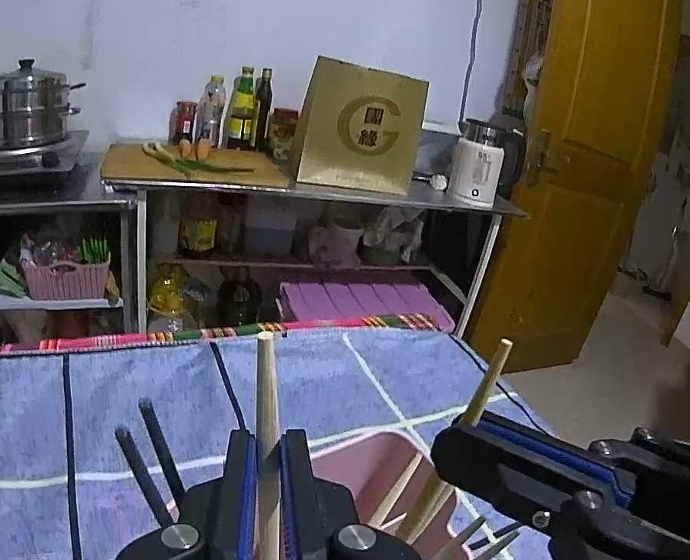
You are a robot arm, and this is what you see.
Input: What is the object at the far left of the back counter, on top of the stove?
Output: It is a silver metal pot with a lid, which looks like a steamer.
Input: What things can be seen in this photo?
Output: There are chopsticks, a pink container, a blue checked cloth, bottles, a cutting board, a gold paper bag, a kettle, a metal pot, shelves, a door and black gripper parts.
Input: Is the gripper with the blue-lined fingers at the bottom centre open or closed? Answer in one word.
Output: Closed
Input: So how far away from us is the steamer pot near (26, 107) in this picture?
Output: 34.9 inches
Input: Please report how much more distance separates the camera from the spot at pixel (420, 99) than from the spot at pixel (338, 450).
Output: 34.4 inches
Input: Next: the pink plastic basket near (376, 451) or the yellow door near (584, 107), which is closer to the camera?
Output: The pink plastic basket
